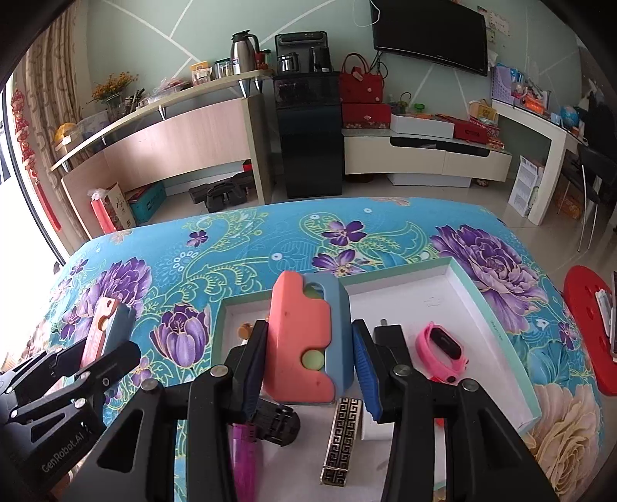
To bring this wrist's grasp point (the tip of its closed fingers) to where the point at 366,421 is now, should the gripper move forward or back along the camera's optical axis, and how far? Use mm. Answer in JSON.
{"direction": "forward", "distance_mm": 20}

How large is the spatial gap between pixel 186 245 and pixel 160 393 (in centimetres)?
35.7

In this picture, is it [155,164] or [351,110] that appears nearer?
[351,110]

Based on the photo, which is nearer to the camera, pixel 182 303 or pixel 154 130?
pixel 182 303

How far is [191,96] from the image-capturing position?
1.01 meters

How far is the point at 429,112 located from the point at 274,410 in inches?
73.60

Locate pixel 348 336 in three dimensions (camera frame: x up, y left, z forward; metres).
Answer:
(-0.035, -0.020, 0.111)

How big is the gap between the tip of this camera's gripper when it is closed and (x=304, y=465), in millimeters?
132

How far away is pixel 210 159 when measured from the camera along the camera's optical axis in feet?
4.23

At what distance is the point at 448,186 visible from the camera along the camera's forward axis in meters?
1.35

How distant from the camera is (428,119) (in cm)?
106.1

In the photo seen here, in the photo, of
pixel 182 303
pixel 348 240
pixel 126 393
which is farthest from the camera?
pixel 348 240

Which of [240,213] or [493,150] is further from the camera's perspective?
[493,150]

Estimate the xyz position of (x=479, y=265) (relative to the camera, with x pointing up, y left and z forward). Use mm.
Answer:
(0, -253, 282)

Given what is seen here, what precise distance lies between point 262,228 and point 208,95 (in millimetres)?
1421

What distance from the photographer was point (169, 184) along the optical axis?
60.29 inches

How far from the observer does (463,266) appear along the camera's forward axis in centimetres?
28.6

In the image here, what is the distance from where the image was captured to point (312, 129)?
106.5cm

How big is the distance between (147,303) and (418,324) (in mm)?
362

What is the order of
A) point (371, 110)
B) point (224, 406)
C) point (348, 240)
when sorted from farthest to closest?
point (371, 110)
point (348, 240)
point (224, 406)

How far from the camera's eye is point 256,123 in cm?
89.8

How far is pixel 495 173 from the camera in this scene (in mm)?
1219

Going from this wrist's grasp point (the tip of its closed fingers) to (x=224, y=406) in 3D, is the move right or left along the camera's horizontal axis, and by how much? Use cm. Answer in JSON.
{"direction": "left", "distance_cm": 2.9}

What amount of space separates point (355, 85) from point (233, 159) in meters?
0.87

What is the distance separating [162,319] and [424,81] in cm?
187.9

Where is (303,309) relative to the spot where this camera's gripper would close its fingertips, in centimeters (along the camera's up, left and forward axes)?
(1.6, 0.3, -1.7)

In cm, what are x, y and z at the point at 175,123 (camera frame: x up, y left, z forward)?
(85.9, 80.1, 107.8)
